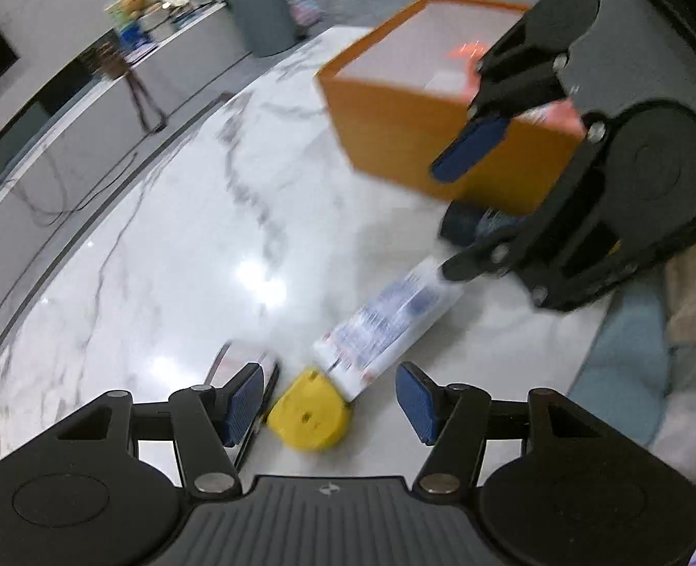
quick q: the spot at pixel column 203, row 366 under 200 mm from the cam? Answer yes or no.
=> No
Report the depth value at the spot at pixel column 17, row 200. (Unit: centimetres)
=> 107.4
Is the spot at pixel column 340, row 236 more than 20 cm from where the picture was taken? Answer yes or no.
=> Yes
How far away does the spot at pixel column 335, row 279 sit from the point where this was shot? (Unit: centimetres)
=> 29.8
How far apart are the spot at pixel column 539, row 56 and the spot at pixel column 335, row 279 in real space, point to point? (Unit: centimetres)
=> 21.5
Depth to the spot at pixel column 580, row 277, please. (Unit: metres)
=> 0.098
